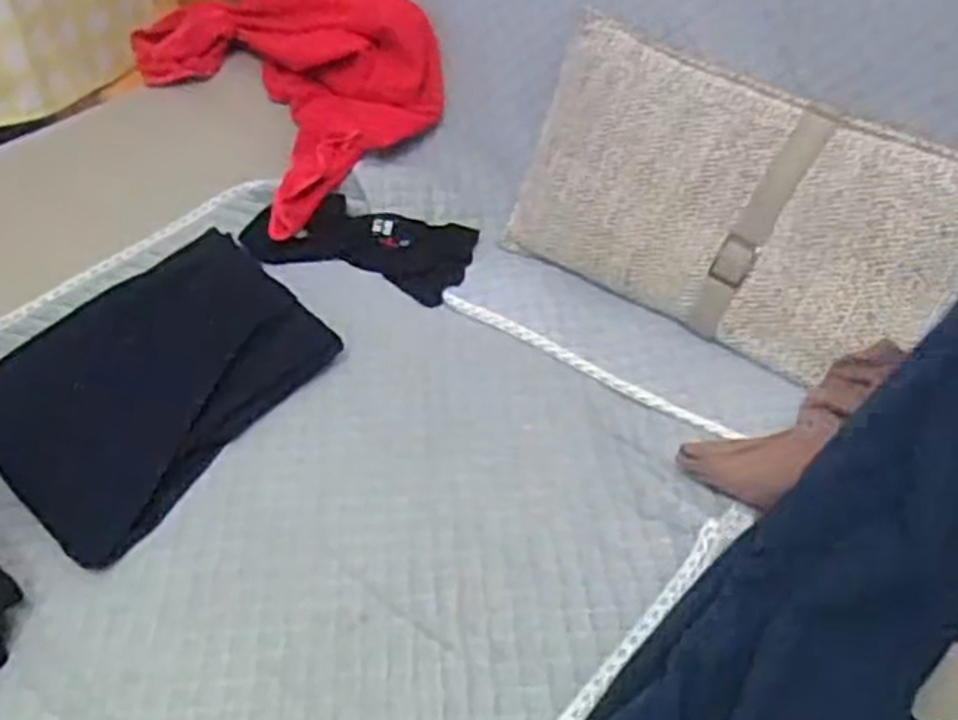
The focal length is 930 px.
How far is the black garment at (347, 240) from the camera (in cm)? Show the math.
Edges: (249, 223), (464, 280)
Actual size: about 29.2 cm
Size in the image = sqrt((464 - 249)^2 + (280 - 223)^2) = 222 px
Depth = focal length * actual size / size in the image = 930 * 29.2 / 222 = 122.3 cm
